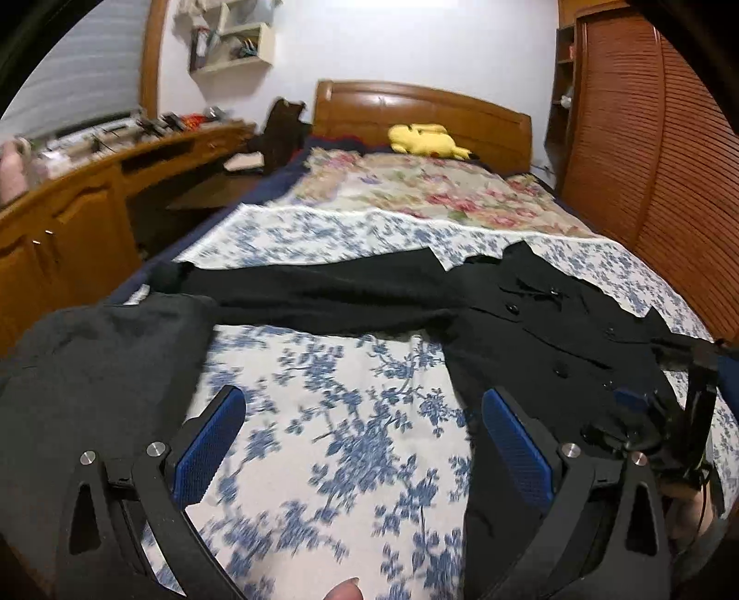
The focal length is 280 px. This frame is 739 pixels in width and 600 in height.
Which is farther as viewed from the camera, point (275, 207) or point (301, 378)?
point (275, 207)

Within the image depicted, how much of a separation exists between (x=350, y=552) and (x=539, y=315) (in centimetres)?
40.4

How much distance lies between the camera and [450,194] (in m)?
1.006

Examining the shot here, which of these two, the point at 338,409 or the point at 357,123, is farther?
the point at 357,123

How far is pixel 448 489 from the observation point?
0.191 meters

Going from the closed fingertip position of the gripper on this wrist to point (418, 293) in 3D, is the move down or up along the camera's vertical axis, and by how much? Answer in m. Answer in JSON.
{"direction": "up", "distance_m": 0.058}

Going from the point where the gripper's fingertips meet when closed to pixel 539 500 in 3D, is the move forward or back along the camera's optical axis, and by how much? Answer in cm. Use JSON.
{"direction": "back", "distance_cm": 7.1}

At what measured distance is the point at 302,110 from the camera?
1.174m

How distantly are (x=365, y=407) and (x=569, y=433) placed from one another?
0.712ft

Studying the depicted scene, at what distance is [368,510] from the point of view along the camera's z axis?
0.176 meters

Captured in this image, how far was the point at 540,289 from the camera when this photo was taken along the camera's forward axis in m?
0.434

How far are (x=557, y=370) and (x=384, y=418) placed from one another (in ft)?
0.759

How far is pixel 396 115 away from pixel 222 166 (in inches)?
41.66

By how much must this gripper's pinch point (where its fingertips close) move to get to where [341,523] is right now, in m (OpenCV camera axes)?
(-0.016, 0.117, 0.034)

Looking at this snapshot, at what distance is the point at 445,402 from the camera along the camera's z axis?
26.4 centimetres

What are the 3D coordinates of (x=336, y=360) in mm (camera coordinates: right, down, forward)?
(-28, 52, 304)

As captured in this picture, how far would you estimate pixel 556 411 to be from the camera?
243 millimetres

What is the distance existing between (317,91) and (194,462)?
193.6cm

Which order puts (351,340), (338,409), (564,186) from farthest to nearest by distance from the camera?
(564,186)
(351,340)
(338,409)

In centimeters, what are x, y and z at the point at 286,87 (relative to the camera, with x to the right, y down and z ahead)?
(-50.0, -146.2, 138.5)

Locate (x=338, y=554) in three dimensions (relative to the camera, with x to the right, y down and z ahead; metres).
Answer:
(-0.017, 0.165, 0.142)

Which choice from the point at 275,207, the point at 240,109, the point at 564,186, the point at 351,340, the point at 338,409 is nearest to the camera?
the point at 338,409

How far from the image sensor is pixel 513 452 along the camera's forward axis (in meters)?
0.081

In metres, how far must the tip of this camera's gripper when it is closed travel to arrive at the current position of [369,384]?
0.156

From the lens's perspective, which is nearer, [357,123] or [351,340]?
[351,340]

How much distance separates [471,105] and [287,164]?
1219mm

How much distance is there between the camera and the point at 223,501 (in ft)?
0.525
